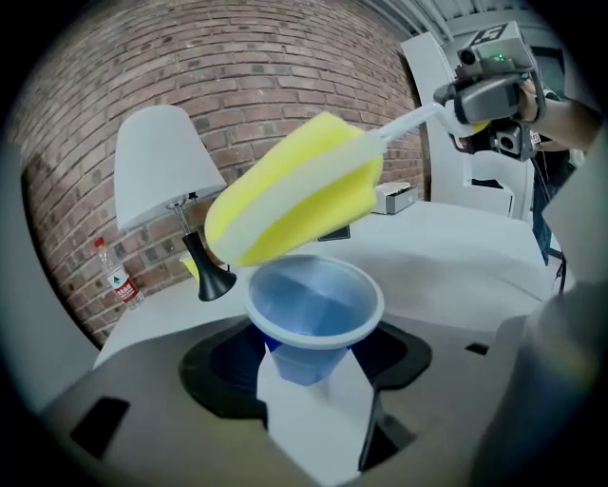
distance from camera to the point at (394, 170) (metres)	0.68
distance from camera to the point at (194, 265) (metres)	0.30
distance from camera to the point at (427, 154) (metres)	0.84
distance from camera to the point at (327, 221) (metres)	0.06
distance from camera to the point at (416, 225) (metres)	0.34
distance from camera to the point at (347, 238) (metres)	0.37
